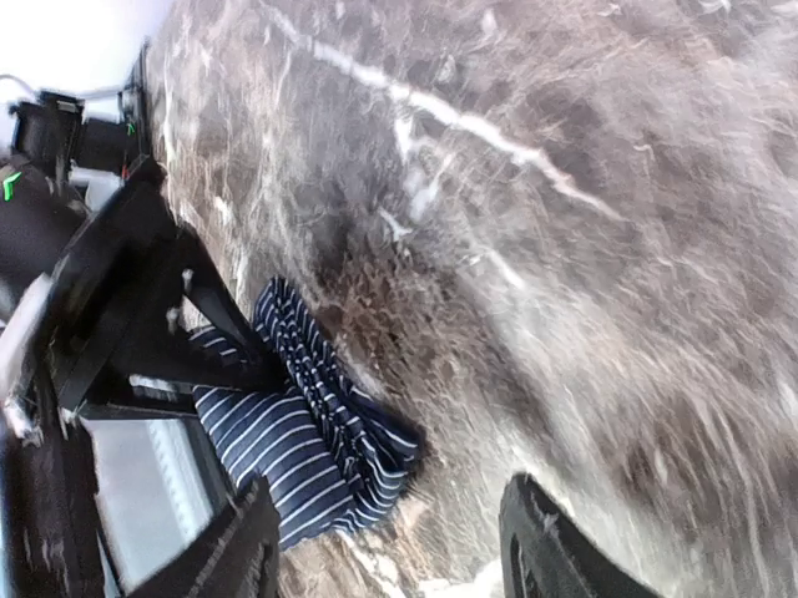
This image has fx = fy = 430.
What lateral offset do the fingertips have to make up to be aligned with the navy striped underwear near (337,457) in inches? Digits only. Use signs: + is left.
Answer:
0.8
By how much should the gripper move forward to bring its tips level with the navy striped underwear near (337,457) in inches? Digits only.
Answer:
1.9
